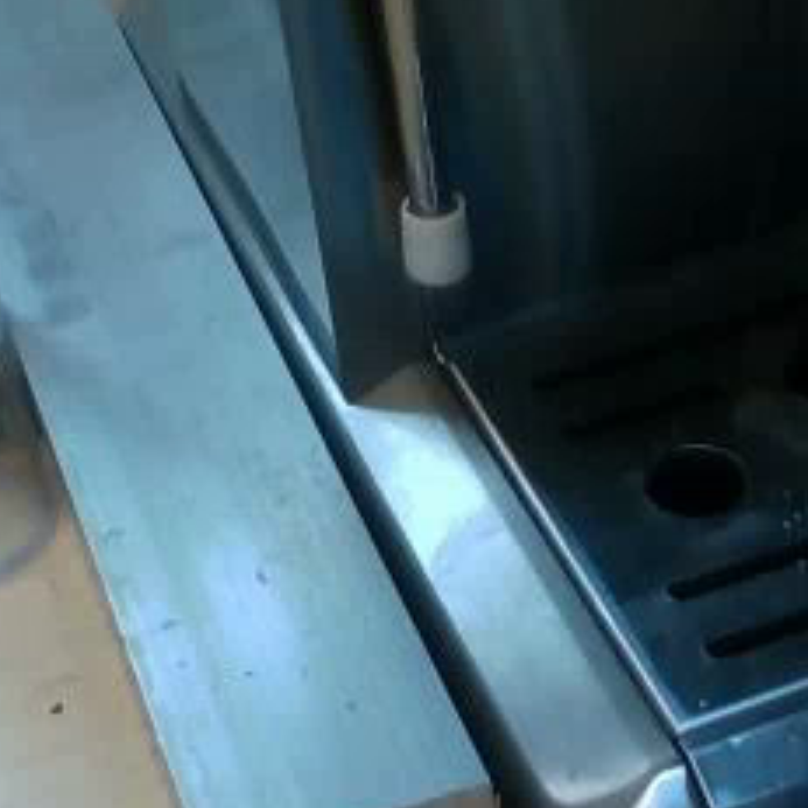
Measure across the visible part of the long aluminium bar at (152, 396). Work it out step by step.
True size ≈ 5.0 cm
Opposite edges: (48, 434), (278, 351)
Size in pixels = √((278 − 48)² + (434 − 351)²) = 245 px
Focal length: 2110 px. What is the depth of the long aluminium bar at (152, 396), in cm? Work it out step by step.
Distance = focal length × true size / size in pixels = 2110 × 5.0 / 245 = 43.1 cm
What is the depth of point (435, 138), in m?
0.39
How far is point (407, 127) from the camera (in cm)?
38.2
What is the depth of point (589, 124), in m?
0.40
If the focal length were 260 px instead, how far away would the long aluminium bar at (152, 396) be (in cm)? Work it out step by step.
Distance = focal length × true size / size in pixels = 260 × 5.0 / 245 = 5.3 cm
